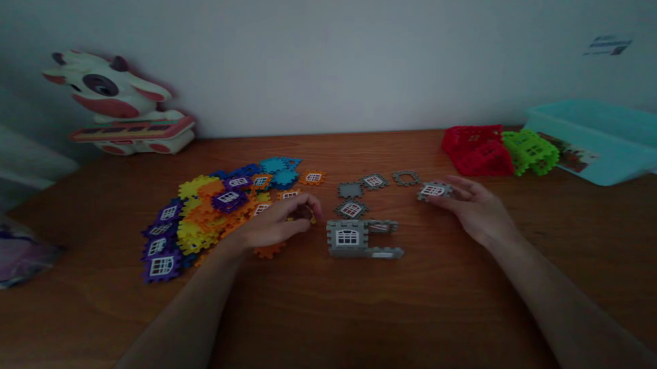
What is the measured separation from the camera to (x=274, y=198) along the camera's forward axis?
44.0 cm

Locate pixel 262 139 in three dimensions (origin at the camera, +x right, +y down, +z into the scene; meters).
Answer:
(-0.205, -0.186, 0.642)

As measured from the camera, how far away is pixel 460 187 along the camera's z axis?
349mm

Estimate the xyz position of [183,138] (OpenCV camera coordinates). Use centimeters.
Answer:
(-40.5, -17.2, 58.6)

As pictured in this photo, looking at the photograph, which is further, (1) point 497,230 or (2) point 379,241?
(2) point 379,241

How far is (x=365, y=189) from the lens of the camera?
433mm

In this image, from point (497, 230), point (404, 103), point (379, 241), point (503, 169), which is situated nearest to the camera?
point (497, 230)

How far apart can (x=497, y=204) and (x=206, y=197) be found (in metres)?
0.486

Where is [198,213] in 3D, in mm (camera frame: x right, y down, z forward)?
(-233, 67, 398)

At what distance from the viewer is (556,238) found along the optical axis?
327 mm

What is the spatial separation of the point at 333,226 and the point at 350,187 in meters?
0.175

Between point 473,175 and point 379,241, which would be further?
point 473,175

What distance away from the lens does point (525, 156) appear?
0.388m

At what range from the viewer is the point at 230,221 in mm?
395

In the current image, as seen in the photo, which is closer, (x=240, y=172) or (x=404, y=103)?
(x=240, y=172)

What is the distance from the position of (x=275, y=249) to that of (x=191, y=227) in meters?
0.152

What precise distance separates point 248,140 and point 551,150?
72.1 cm

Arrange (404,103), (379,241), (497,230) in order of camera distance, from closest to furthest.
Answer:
(497,230)
(379,241)
(404,103)

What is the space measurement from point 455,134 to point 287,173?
40.8 centimetres

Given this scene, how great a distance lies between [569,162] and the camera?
39.9 cm

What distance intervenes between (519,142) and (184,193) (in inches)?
27.72

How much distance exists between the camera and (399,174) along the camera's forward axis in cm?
45.7

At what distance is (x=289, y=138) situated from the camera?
0.634 meters
